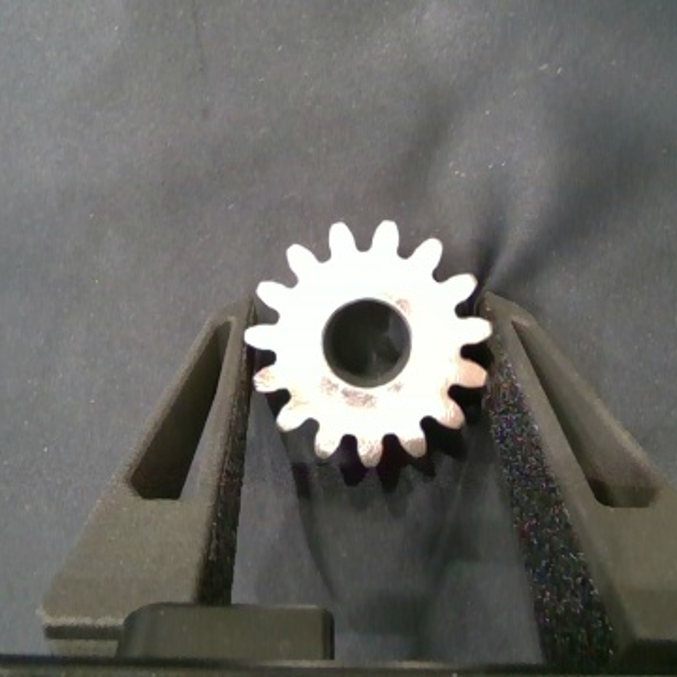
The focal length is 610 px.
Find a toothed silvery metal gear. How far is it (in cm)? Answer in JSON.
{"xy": [365, 339], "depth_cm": 12.0}
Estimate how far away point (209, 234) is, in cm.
12.7
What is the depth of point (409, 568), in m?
0.127
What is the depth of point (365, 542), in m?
0.128
